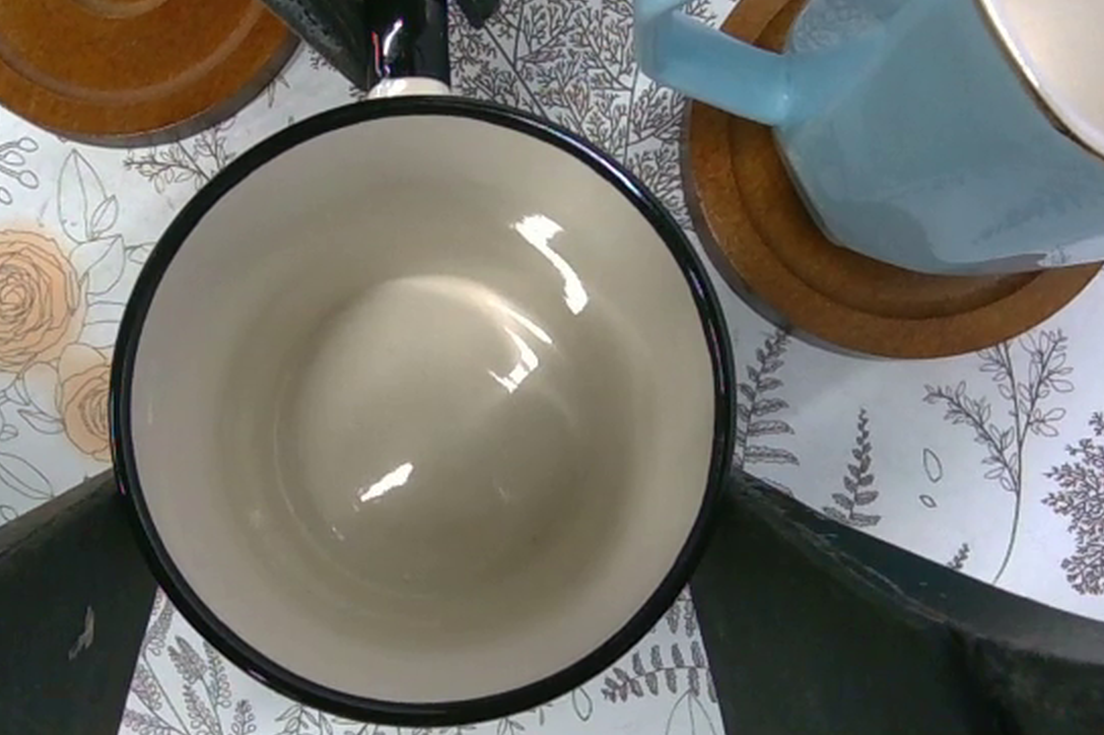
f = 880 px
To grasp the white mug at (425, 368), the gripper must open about 3 inches.
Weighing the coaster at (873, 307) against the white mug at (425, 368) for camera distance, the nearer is the white mug.
